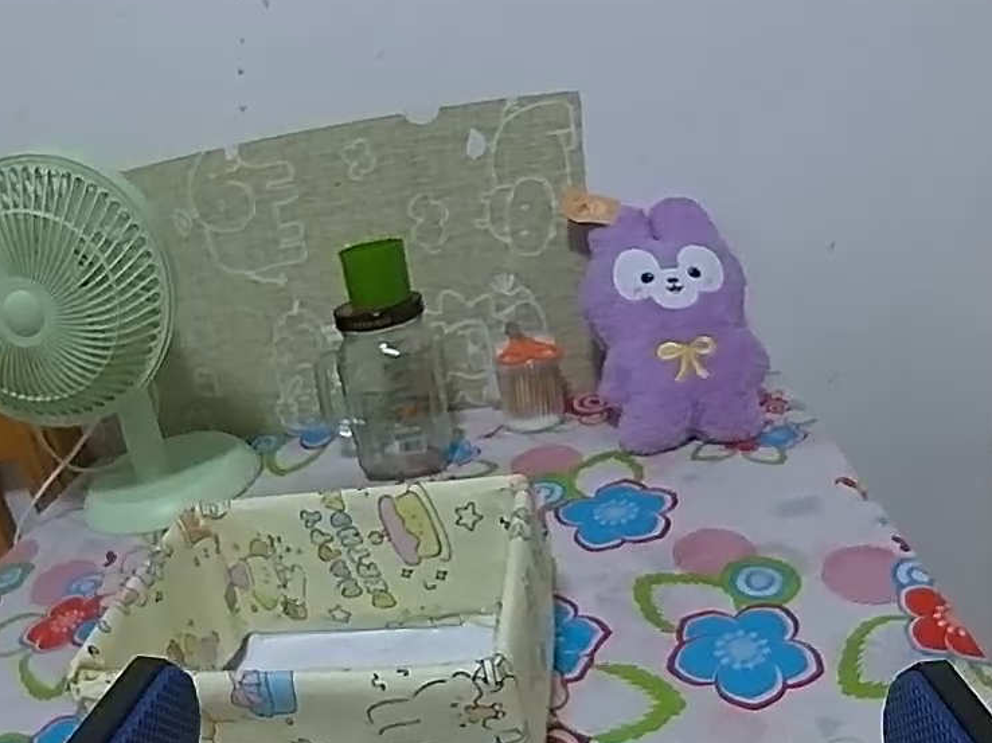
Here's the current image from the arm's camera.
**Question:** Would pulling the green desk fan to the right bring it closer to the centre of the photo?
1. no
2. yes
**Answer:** 2. yes

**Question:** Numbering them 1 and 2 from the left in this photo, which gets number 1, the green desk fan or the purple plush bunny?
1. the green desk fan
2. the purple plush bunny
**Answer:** 1. the green desk fan

